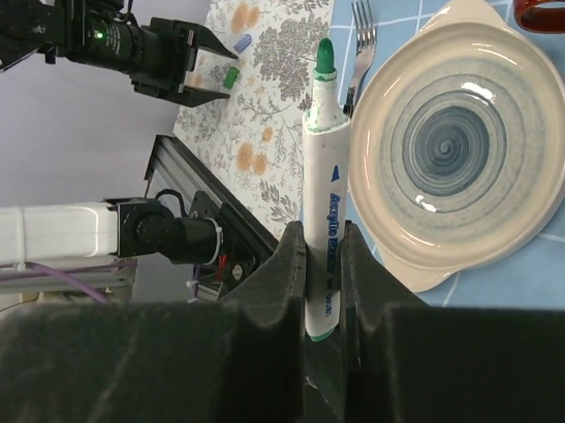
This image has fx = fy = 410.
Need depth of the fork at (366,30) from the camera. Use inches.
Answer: 15.7in from the camera.
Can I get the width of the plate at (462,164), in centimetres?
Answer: Maybe 18.0cm.
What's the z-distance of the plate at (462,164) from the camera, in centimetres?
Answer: Around 30.2cm.
